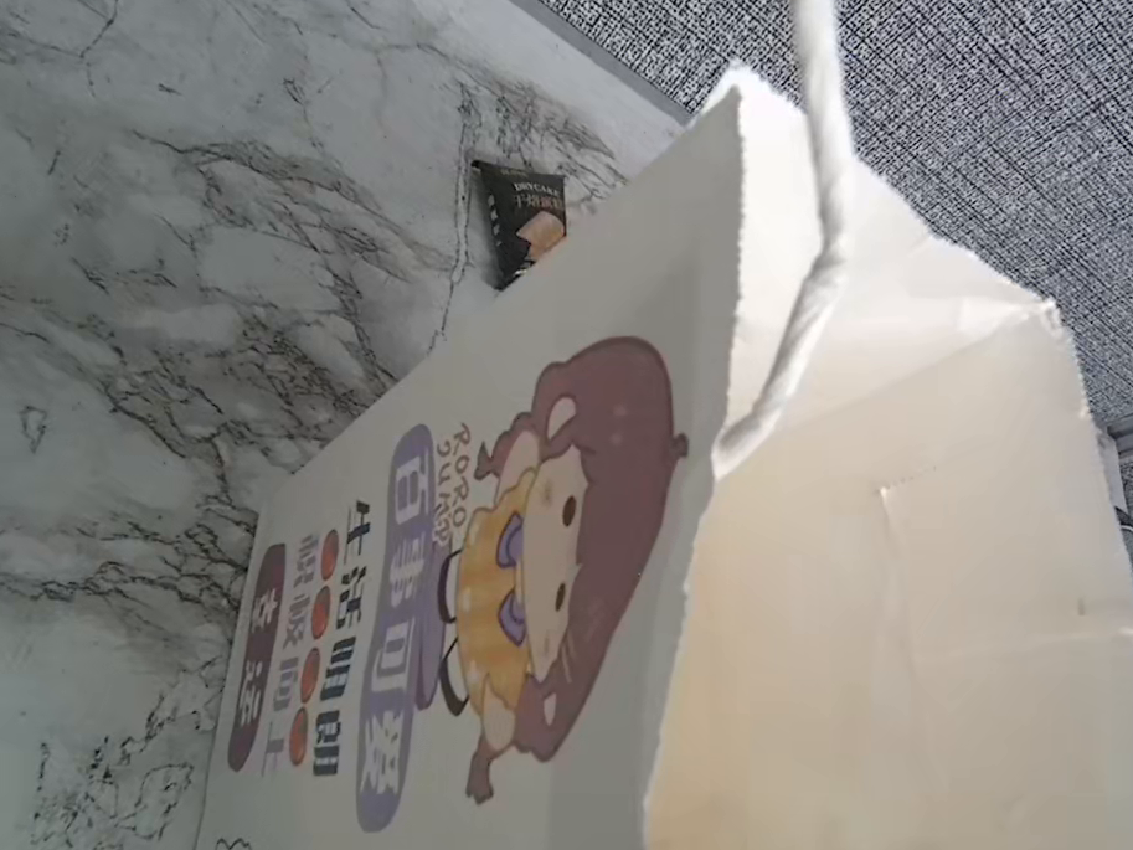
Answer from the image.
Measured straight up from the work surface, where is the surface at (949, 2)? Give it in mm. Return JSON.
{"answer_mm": 154}

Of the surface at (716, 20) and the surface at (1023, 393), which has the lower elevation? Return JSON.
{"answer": "surface at (716, 20)"}

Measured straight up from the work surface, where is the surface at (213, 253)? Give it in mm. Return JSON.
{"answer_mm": 0}

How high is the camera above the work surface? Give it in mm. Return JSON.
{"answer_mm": 341}

